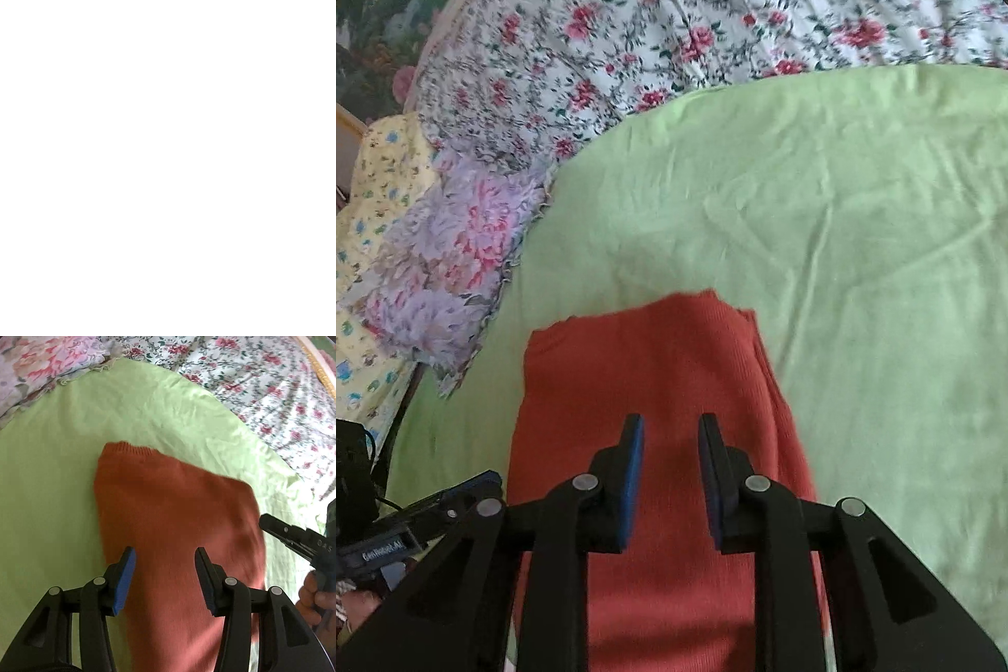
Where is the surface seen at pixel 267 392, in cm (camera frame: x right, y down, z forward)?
(26.1, -29.2, 27.9)

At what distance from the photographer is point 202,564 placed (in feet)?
0.307

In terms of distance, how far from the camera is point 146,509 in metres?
0.162

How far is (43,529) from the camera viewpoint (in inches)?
5.01

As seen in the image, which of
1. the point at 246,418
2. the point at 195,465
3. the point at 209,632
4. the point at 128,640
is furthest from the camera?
the point at 246,418

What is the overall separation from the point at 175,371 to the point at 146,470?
322mm

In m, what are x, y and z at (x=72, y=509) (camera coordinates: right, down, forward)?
(-0.103, 0.005, 0.150)

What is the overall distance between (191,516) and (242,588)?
4.78 inches

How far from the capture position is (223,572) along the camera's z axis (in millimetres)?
85

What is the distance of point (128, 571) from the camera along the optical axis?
3.58 inches

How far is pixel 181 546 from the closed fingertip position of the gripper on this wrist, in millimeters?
32

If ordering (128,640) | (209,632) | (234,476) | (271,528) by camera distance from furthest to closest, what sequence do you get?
(234,476) → (271,528) → (209,632) → (128,640)

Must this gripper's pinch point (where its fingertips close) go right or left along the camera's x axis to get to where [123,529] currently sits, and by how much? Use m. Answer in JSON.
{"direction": "left", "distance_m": 0.039}

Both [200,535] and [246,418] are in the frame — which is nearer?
[200,535]

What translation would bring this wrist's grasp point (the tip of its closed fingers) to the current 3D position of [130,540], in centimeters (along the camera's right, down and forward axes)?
(-3.1, -0.5, 1.0)

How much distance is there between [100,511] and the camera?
15.0 centimetres

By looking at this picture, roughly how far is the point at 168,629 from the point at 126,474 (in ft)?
0.537

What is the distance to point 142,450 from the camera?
187mm

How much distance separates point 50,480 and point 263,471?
49.2 centimetres

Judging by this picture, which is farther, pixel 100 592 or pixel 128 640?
pixel 128 640

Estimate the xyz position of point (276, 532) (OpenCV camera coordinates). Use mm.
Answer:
(138, 35, 167)

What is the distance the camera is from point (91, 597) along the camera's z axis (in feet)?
0.195

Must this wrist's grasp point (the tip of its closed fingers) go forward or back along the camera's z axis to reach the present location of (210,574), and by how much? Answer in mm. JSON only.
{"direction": "back", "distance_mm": 48}

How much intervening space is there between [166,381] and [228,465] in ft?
0.791

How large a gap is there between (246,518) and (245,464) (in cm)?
19.5

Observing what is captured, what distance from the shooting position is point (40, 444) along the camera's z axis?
0.498ft
